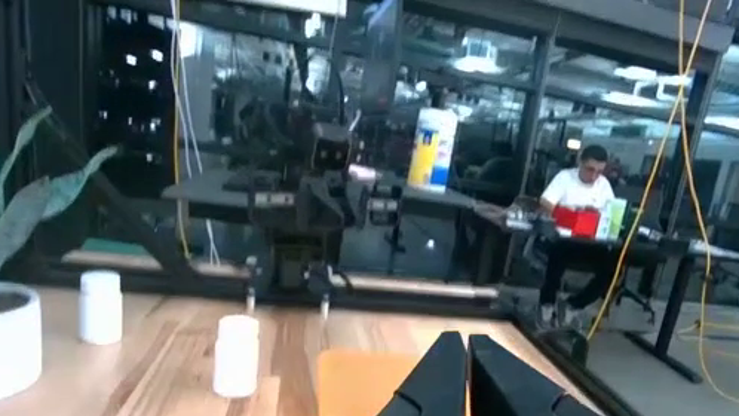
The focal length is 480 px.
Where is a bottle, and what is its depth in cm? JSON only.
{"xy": [101, 297], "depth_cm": 51.8}
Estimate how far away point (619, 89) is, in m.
3.579
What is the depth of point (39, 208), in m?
0.401
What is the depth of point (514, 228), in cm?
245.8
